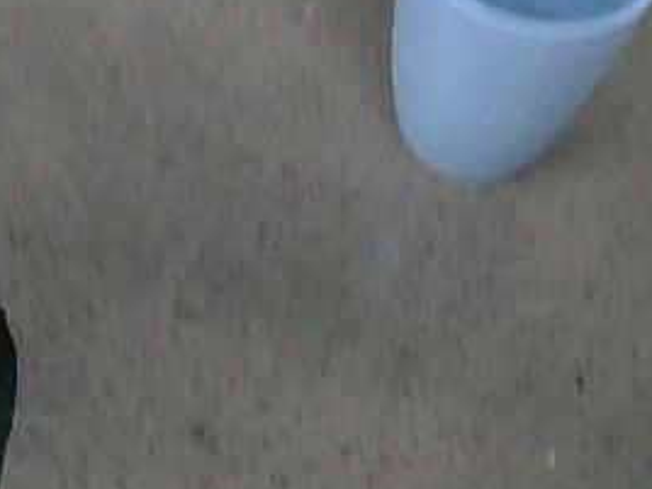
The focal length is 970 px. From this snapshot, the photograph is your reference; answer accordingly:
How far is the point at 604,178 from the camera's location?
1.208ft

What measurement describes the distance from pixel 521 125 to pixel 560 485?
112 mm

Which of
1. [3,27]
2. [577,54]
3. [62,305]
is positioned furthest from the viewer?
[3,27]

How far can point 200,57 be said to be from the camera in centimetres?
38.3

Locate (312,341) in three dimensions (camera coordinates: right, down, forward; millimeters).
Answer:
(-4, 31, 326)

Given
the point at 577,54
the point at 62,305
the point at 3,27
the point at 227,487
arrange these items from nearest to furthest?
1. the point at 577,54
2. the point at 227,487
3. the point at 62,305
4. the point at 3,27

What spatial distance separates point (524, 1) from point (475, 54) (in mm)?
75

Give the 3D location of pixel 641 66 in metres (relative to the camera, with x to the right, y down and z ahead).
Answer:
(0.131, -0.074, 0.399)

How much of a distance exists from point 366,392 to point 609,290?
0.312 feet

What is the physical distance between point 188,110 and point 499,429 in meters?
0.163

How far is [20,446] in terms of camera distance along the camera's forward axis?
30.3cm

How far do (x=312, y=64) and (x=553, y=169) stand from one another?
0.103 metres

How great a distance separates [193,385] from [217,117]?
0.107 meters

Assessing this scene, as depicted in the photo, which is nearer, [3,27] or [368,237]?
[368,237]

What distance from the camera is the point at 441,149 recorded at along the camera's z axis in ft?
1.078

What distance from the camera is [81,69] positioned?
1.233 ft

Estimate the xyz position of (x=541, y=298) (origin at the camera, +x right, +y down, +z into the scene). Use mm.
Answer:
(75, 18, 340)

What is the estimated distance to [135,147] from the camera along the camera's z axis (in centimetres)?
35.9

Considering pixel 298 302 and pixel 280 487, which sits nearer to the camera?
pixel 280 487

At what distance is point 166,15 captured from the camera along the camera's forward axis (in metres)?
0.393

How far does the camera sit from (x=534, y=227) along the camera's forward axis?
0.355 metres

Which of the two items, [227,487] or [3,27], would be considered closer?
[227,487]

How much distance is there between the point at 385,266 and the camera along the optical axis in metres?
0.342
